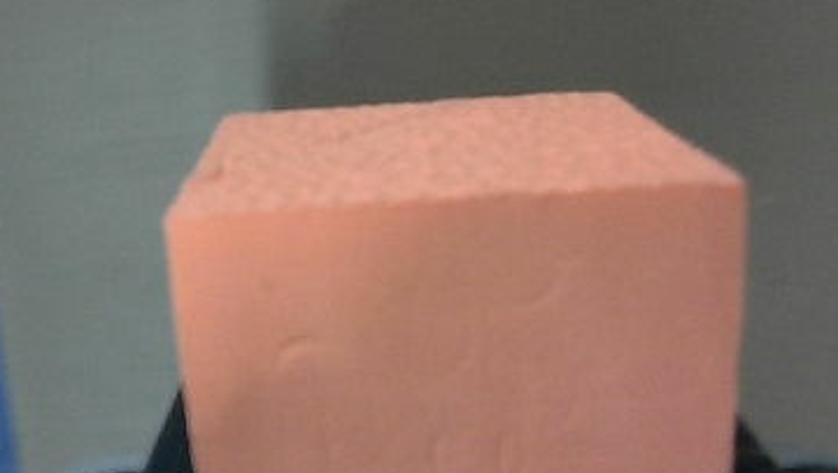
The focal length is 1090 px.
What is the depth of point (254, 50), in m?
0.223
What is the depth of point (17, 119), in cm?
22.8
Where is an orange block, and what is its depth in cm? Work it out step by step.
Location: (462, 313)
Endpoints: (187, 392), (734, 392)
Apparent span = 734 − 187 = 547 px
True span ≈ 5.8 cm
Depth = focal length × true span ÷ apparent span = 1090 × 5.8 ÷ 547 = 11.6 cm
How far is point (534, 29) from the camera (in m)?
0.219
